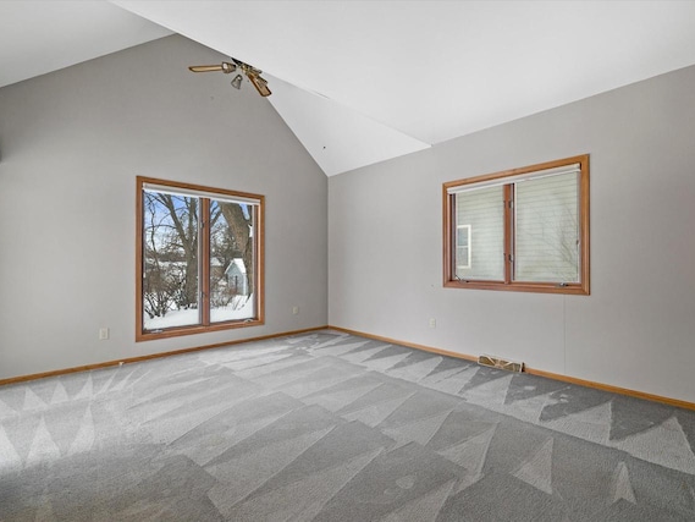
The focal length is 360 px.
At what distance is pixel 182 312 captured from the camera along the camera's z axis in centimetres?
473

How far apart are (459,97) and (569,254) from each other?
6.20ft

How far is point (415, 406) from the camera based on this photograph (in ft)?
9.45

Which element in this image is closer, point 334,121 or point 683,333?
point 683,333

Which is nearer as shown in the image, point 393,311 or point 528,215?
point 528,215

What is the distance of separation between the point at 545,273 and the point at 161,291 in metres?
4.47

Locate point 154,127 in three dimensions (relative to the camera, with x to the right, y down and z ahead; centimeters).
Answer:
(-230, -159, 437)

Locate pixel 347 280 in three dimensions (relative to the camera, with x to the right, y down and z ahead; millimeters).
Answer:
(5, 316, 5834)

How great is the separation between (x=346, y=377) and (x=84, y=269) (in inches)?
118

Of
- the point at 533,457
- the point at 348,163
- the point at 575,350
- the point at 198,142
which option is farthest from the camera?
the point at 348,163

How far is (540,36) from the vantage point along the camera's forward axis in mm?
2512

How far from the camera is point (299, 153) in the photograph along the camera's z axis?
5.80 metres

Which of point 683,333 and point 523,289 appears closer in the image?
point 683,333

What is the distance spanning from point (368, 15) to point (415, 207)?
109 inches

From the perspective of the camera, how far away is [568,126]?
3.39 meters

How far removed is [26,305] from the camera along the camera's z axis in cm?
359

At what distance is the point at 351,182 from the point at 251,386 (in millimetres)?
3536

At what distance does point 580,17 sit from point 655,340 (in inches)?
99.5

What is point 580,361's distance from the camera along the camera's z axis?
10.9 feet

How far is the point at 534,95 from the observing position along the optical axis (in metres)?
3.30

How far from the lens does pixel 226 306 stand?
5.14 meters

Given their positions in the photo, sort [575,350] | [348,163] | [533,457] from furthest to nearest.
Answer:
1. [348,163]
2. [575,350]
3. [533,457]

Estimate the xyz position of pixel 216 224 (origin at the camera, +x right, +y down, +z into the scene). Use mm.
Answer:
(-1803, -507, 5041)
